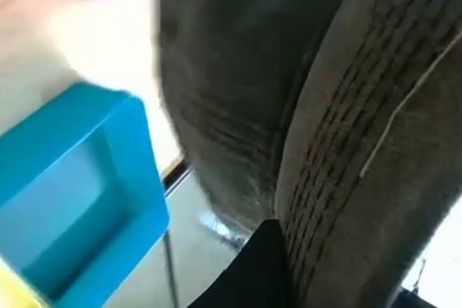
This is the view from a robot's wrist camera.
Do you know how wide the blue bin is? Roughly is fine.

roughly 0.21 m

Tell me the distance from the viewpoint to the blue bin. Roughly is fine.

Estimated at 0.44 m.

